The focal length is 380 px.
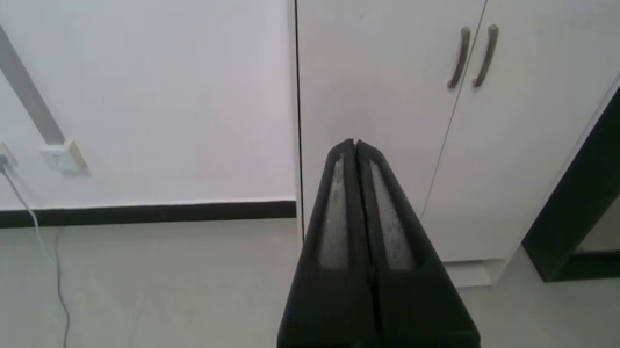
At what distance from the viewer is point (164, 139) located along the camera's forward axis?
3.031 ft

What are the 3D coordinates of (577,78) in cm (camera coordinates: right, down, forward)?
(39.6, -14.2, 54.5)

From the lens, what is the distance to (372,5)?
452 millimetres

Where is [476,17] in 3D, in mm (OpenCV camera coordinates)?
(211, -198, 472)

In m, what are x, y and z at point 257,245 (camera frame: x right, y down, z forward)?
(-0.146, 0.199, 1.068)

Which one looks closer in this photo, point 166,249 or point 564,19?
point 564,19

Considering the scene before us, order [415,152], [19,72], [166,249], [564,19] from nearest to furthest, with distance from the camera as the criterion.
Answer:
[564,19] < [415,152] < [19,72] < [166,249]

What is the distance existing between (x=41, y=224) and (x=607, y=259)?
155.7 cm

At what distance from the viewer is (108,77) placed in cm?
80.4

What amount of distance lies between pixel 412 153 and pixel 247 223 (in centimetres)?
62.9

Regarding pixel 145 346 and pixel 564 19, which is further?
pixel 145 346

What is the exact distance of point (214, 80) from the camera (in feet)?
2.689

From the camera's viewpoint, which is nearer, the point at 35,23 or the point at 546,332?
the point at 35,23

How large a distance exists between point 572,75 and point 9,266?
4.379ft

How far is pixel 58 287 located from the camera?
99.3 centimetres

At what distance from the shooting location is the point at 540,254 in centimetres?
97.5

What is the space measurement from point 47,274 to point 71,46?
0.612 m

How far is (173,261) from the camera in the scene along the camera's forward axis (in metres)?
1.036

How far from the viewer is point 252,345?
2.917 feet

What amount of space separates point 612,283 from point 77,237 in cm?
148.3

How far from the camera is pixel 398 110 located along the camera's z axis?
565mm

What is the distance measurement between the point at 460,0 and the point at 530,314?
83.6 cm

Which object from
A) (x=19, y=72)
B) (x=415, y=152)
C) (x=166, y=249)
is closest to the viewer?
(x=415, y=152)
